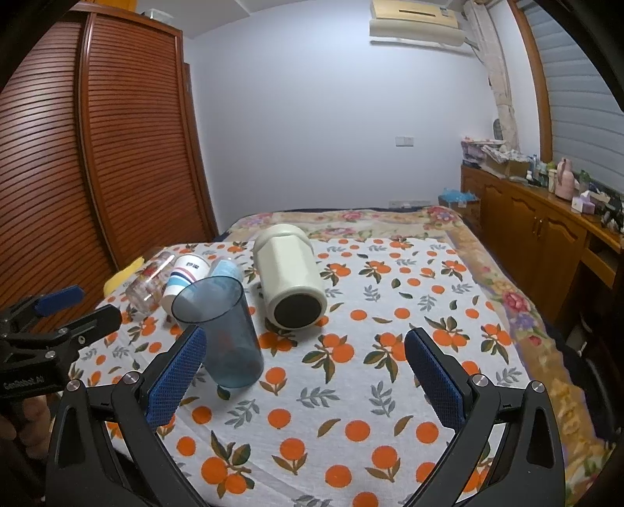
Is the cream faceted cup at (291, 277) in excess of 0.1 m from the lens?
yes
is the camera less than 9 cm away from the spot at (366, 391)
no
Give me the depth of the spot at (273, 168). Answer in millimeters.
~2191 mm
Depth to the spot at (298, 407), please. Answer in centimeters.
~19.0 cm
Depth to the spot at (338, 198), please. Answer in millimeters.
~2242 mm
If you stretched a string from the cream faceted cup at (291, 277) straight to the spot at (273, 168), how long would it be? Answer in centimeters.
~214.7 cm
